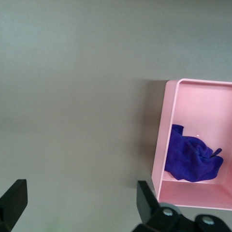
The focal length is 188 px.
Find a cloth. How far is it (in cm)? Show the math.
Pixel: (191, 158)
Endpoints: (190, 181), (198, 138)
Apparent span = sqrt((198 - 190)^2 + (181 - 138)^2) = 44 px
Physical span ≈ 12.9 cm
Depth = focal length * physical span / apparent span = 188 * 12.9 / 44 = 55.1 cm
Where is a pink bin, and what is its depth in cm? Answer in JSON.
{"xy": [166, 130], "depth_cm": 45.8}
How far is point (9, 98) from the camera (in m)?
0.527
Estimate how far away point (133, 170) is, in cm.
57.0
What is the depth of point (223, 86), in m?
0.493
